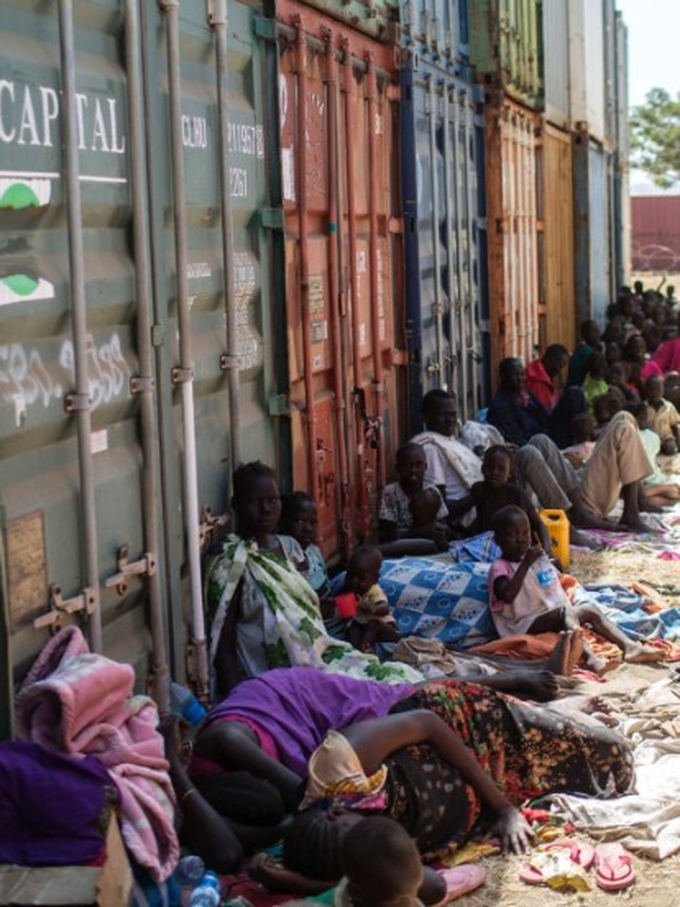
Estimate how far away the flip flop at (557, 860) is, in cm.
481.6
